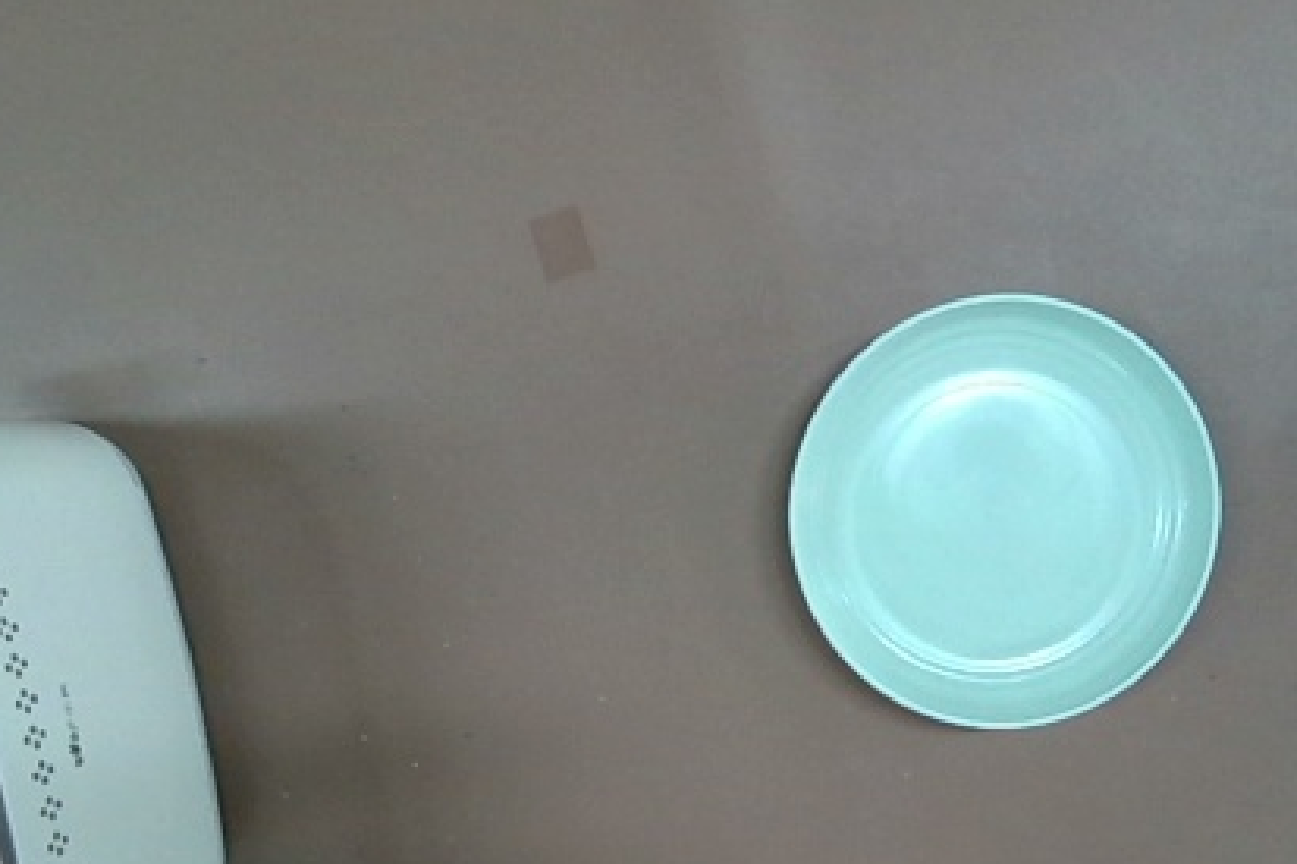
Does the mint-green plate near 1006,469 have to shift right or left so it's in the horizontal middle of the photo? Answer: left
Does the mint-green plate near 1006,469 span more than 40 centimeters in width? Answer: no
